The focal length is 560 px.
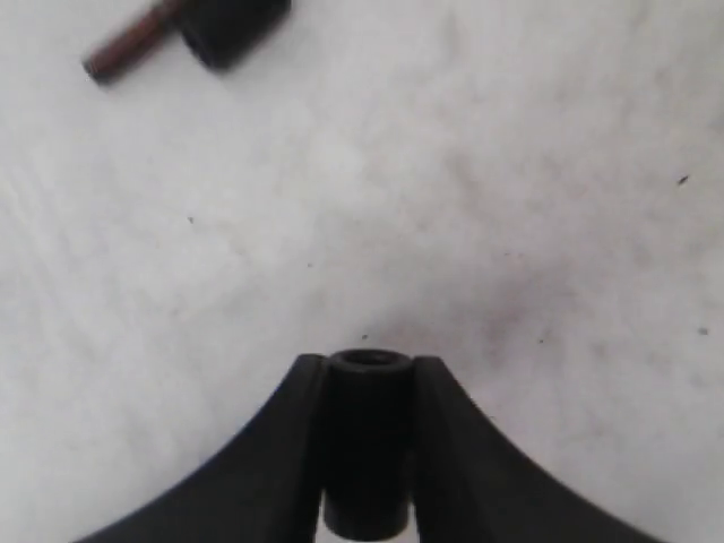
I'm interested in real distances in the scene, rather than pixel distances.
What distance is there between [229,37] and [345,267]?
8.2cm

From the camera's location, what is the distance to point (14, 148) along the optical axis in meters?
0.18

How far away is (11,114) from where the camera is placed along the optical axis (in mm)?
185

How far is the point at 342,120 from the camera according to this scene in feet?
0.62

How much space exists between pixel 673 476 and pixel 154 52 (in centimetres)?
21.2

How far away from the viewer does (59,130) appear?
185 millimetres

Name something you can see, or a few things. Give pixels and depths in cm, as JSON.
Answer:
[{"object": "sleeve", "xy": [367, 441], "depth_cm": 10.4}]

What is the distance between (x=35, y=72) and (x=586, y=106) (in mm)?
188

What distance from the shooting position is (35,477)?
0.16 metres

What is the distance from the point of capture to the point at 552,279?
180 millimetres

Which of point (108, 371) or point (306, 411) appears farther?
point (108, 371)

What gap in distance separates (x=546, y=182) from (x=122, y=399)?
0.490ft

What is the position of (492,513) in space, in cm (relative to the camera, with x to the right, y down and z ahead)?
(1.5, 3.0, 6.5)

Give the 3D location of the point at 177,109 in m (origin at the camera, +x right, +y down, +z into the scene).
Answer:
(-0.062, -0.046, 0.188)

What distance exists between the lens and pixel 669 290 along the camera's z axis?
181 millimetres

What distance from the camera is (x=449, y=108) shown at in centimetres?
19.3

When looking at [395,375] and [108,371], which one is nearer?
[395,375]

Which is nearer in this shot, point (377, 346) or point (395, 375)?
point (395, 375)
